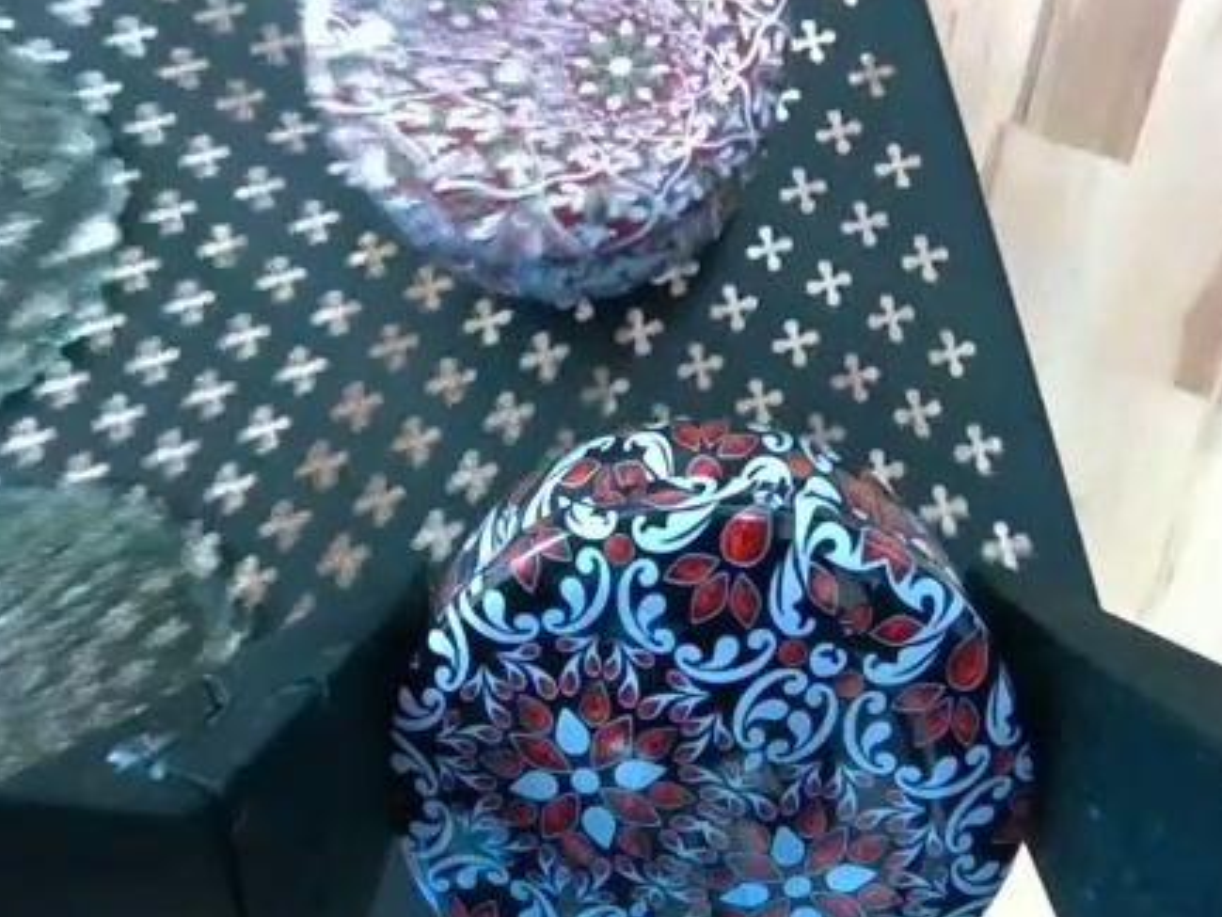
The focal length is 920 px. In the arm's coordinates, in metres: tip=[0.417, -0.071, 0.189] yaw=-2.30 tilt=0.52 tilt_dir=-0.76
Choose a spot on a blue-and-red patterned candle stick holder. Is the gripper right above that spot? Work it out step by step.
Blue-and-red patterned candle stick holder: pixel (709, 712)
Where the gripper would land: (701, 628)
Gap right in the image ~ -0.002 m
Gap up in the image ~ -0.007 m
Image right, in the arm's axes = (cos(yaw), sin(yaw)) = (cos(-2.30), sin(-2.30)) = (-0.666, -0.746)
Image up, in the arm's axes = (-sin(yaw), cos(yaw)) = (0.746, -0.666)
Move = gap right * image right + gap up * image up = -0.002 * (-0.666, -0.746) + (-0.007) * (0.746, -0.666) = (-0.004, 0.006) m
Goal = tip + move = (0.417, -0.071) + (-0.004, 0.006) = (0.413, -0.065) m
Distance to move = sqrt((-0.004)**2 + 0.006**2) = 0.007 m
Lined up (within 0.02 m)? 0.007 < 0.02, so yes
